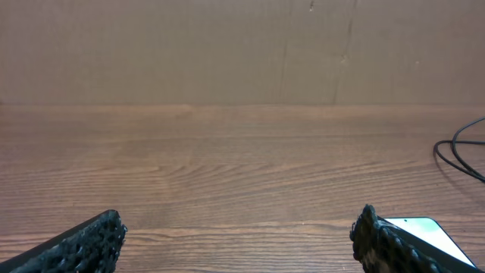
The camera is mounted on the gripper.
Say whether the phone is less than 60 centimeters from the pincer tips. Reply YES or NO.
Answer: YES
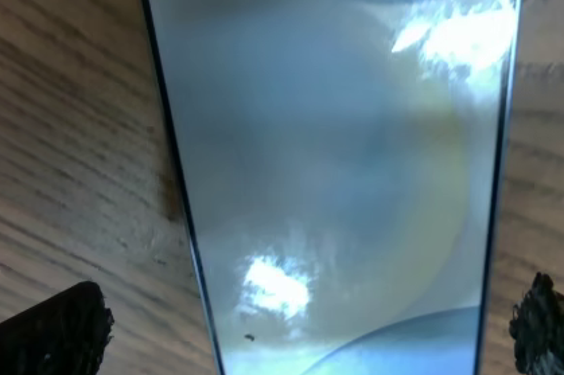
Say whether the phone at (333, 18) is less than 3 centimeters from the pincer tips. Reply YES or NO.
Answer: NO
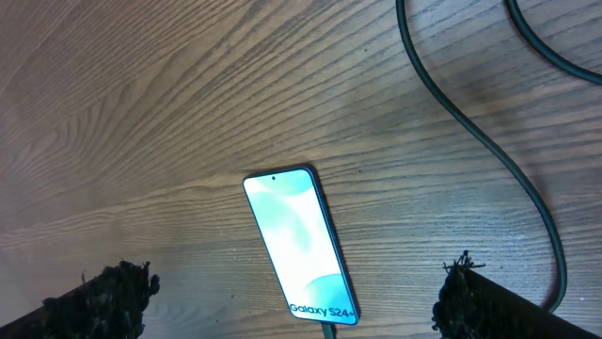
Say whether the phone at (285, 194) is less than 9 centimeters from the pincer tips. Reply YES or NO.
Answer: NO
